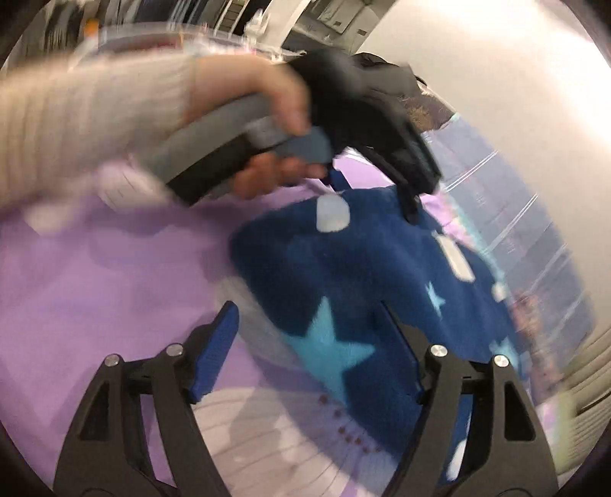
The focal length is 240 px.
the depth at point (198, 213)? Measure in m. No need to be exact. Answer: 0.16 meters.
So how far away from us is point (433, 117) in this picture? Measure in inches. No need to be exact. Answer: 39 inches.
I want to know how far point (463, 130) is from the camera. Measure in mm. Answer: 910 millimeters.
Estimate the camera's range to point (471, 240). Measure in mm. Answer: 731 millimeters.
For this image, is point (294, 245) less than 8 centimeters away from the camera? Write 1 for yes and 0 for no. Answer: 0
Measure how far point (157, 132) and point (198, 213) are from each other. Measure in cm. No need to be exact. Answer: 7 centimeters.
